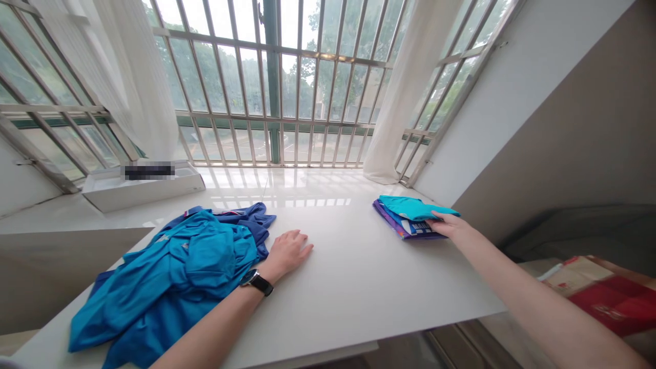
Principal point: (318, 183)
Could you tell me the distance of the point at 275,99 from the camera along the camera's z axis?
0.94m

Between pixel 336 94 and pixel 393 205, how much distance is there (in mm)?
924

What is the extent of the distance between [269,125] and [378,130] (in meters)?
0.72

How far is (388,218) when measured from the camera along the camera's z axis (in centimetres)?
55.7

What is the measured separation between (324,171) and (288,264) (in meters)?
0.99

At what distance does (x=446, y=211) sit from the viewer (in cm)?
47.6

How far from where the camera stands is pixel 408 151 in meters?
1.05

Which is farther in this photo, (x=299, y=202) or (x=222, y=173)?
(x=299, y=202)

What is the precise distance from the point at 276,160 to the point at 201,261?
1.01 meters

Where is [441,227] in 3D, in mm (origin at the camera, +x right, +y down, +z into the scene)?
(323, 154, 418)

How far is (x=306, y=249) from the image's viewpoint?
0.41m

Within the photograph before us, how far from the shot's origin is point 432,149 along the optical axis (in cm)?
86.8

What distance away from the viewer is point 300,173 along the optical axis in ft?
4.16

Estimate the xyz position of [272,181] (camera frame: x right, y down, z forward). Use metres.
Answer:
(-0.395, -0.030, 1.327)

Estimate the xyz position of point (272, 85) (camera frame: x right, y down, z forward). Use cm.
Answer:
(-26.7, -74.5, 91.0)

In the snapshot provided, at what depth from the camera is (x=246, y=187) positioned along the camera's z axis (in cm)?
136.6

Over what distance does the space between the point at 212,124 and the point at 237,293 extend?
1112 millimetres

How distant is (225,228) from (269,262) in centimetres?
17.5

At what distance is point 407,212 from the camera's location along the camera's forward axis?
49.1 cm
